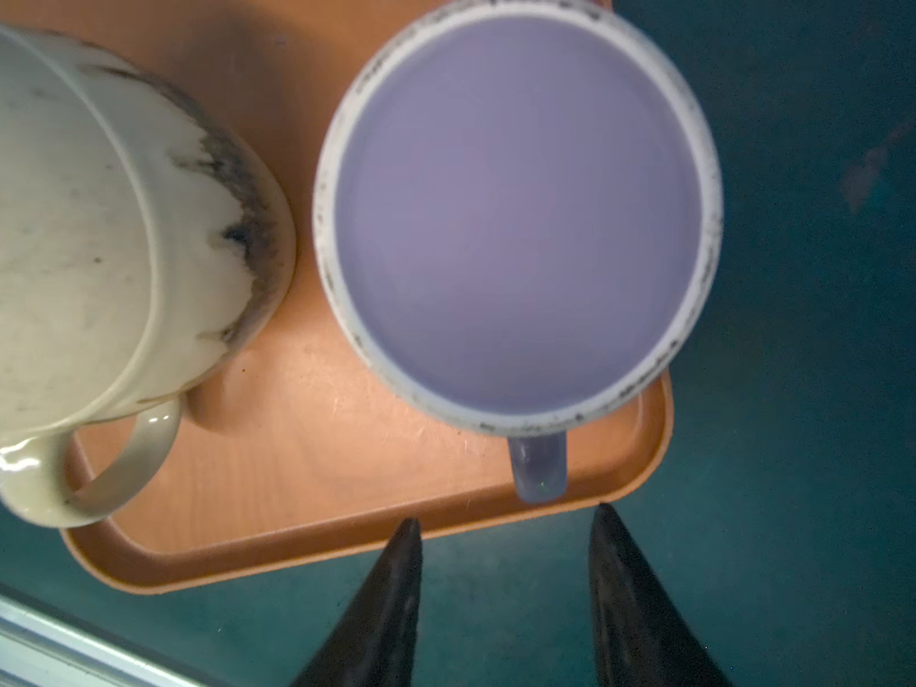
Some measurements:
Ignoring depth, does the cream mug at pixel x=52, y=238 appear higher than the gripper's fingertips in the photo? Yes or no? Yes
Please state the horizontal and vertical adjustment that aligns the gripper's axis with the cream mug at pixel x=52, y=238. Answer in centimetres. left: 8.7 and up: 6.5
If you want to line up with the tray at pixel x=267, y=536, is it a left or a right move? left
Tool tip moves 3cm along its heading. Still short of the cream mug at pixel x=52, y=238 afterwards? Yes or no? No
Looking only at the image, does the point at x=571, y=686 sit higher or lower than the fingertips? Lower
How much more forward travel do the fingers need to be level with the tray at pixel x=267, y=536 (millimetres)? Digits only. 56
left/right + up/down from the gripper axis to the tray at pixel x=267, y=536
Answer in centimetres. left: 10.1 and down: 8.0
